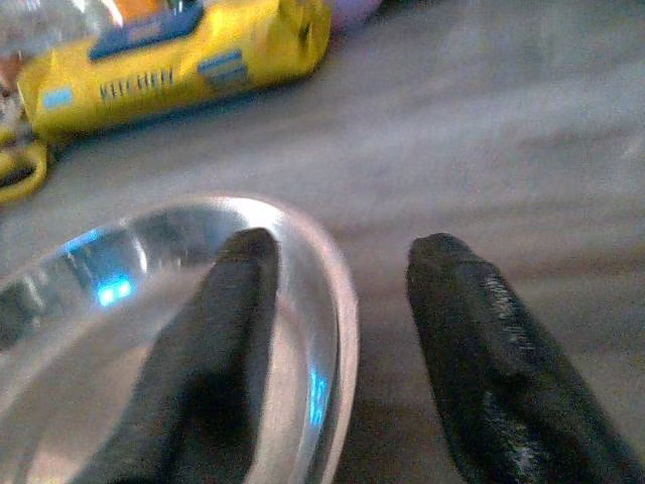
Need to know the nearer one: the spot at pixel [79, 126] or the spot at pixel [586, 297]. Reply in plain English.
Closer: the spot at pixel [586, 297]
From the camera's point of view, is the spot at pixel [113, 64] more than 20 centimeters away? Write 1 for yes and 0 for no.
1
Does the gap between the lens and the spot at pixel [426, 146] exceed 40 centimeters? Write 1 for yes and 0 for no.
0
Compare the depth of the spot at pixel [48, 443] and the spot at pixel [448, 344]; which is closer to the camera? Reply in plain English.
The spot at pixel [448, 344], it seems.
What distance is the spot at pixel [79, 104] from the camera at? [cm] Reply in plain English.
29.0 centimeters, roughly.
Tell me how far it is between the spot at pixel [448, 344] and the spot at pixel [586, 297]. [cm] Reply in plain English.
approx 5.2 centimeters
